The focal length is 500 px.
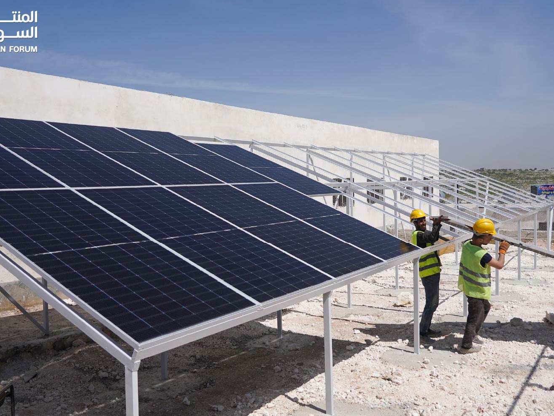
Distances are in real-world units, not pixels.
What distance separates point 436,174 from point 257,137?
25.8ft

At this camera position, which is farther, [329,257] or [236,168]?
[236,168]

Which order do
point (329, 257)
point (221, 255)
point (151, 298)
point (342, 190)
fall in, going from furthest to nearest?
point (342, 190) → point (329, 257) → point (221, 255) → point (151, 298)

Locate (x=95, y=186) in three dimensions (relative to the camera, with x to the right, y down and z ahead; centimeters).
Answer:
(-249, -30, 694)

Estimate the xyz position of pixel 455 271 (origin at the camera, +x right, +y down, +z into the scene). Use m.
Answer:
(6.44, 2.28, 18.06)

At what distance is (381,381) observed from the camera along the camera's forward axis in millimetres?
7931

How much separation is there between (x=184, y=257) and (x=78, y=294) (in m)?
1.46

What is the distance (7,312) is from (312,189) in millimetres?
8427

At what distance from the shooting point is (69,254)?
4.94 meters

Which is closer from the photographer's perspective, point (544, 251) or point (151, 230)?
point (151, 230)

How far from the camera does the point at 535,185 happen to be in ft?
132

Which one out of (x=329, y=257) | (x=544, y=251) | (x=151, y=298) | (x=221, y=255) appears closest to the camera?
(x=151, y=298)

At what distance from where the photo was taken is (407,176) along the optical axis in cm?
1739

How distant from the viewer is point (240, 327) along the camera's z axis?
36.6 feet

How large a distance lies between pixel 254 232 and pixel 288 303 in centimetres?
165

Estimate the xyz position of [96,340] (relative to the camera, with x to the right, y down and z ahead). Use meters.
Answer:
(-1.48, 1.08, 4.14)

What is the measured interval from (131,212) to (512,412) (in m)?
5.66

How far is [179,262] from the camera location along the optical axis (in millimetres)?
5423

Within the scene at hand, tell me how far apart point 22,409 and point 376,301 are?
30.5ft

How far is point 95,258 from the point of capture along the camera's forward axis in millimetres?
5026

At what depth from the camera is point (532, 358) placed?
882 cm

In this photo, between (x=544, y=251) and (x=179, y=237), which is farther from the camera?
(x=544, y=251)

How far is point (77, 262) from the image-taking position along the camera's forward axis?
15.9 feet
